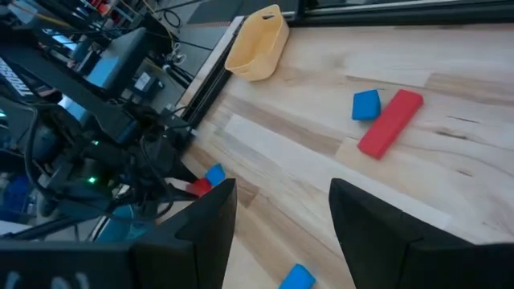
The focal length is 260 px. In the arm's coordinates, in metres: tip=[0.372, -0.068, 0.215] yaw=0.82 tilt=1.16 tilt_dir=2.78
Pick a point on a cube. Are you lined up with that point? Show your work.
Cube: at (366, 99)
Going straight down, the gripper lands at: (425, 274)
Error right in the image ≈ 0.008 m, after correcting for the viewing angle (in raw pixels, the point is left of the landing spot)
Error up in the image ≈ 0.204 m
Image right, in the arm's axes = (cos(yaw), sin(yaw)) = (cos(0.82), sin(0.82)) = (0.682, 0.731)
Image up, in the arm's axes = (-sin(yaw), cos(yaw)) = (-0.731, 0.682)
Move = error right * image right + error up * image up = 0.008 * (0.682, 0.731) + 0.204 * (-0.731, 0.682) = (-0.144, 0.145) m
New position = tip + move = (0.372, -0.068) + (-0.144, 0.145) = (0.228, 0.077) m
Distance to move = sqrt((-0.144)^2 + 0.145^2) = 0.204 m
Lined up (within 0.02 m)? 0.204 >= 0.02, so no
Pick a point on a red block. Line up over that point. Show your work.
Red block: at (405, 103)
Going straight down, the gripper lands at: (425, 274)
Error right in the image ≈ 0.047 m, after correcting for the viewing angle (in raw pixels, the point is left of the landing spot)
Error up in the image ≈ 0.179 m
Image right, in the arm's axes = (cos(yaw), sin(yaw)) = (cos(0.82), sin(0.82)) = (0.682, 0.731)
Image up, in the arm's axes = (-sin(yaw), cos(yaw)) = (-0.731, 0.682)
Move = error right * image right + error up * image up = 0.047 * (0.682, 0.731) + 0.179 * (-0.731, 0.682) = (-0.099, 0.156) m
New position = tip + move = (0.372, -0.068) + (-0.099, 0.156) = (0.273, 0.088) m
Distance to move = sqrt((-0.099)^2 + 0.156^2) = 0.185 m
Lined up before moving (within 0.02 m)? 0.185 >= 0.02, so no
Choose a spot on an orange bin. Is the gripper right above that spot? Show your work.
Orange bin: at (261, 61)
Going straight down, the gripper lands at: (425, 274)
Error right in the image ≈ -0.137 m
Error up in the image ≈ 0.382 m
Image right, in the arm's axes = (cos(yaw), sin(yaw)) = (cos(0.82), sin(0.82)) = (0.682, 0.731)
Image up, in the arm's axes = (-sin(yaw), cos(yaw)) = (-0.731, 0.682)
Move = error right * image right + error up * image up = -0.137 * (0.682, 0.731) + 0.382 * (-0.731, 0.682) = (-0.373, 0.160) m
New position = tip + move = (0.372, -0.068) + (-0.373, 0.160) = (-0.001, 0.092) m
Distance to move = sqrt((-0.373)^2 + 0.160^2) = 0.406 m
Lined up (within 0.02 m)? 0.406 >= 0.02, so no
